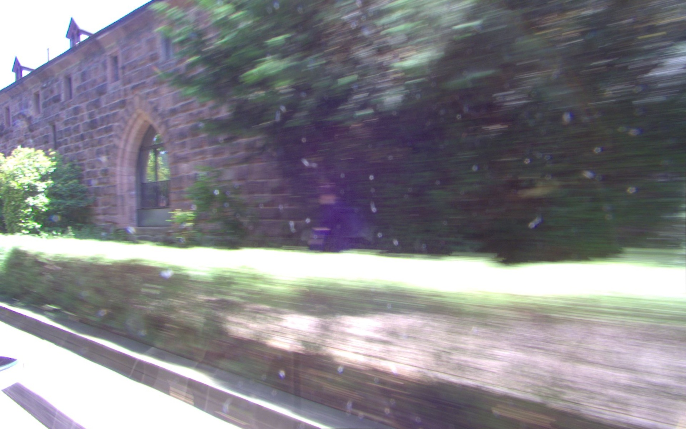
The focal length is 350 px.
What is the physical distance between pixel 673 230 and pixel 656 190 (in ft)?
2.15

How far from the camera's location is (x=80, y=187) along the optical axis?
16.5 m

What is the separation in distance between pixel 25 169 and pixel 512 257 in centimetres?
1852

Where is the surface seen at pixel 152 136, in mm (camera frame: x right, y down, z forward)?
(-8769, -3728, 16124)

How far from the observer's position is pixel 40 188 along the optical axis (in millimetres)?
14977

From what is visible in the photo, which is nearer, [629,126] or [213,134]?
[629,126]

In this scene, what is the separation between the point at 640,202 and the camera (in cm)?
425

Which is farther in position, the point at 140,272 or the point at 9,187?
the point at 9,187

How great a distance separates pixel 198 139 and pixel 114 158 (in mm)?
5620

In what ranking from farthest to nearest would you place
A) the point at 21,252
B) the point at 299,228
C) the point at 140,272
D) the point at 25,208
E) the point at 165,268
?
the point at 25,208
the point at 299,228
the point at 21,252
the point at 140,272
the point at 165,268

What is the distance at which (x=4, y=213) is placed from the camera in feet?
61.4

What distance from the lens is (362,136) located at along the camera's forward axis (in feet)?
20.2

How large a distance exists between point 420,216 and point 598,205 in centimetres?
270

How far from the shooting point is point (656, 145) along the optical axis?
4188 mm

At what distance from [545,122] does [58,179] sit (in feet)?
61.1

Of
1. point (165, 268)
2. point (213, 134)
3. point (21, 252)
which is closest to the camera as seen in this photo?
point (165, 268)

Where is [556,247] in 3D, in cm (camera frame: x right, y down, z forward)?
(288, 34, 473)

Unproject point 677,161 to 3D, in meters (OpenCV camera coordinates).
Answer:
(3.91, -0.68, 4.11)

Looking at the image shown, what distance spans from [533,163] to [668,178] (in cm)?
145

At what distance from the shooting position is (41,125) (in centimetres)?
1891

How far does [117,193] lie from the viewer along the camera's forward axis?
49.5 ft

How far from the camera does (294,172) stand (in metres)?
7.31

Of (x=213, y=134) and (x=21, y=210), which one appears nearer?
(x=213, y=134)
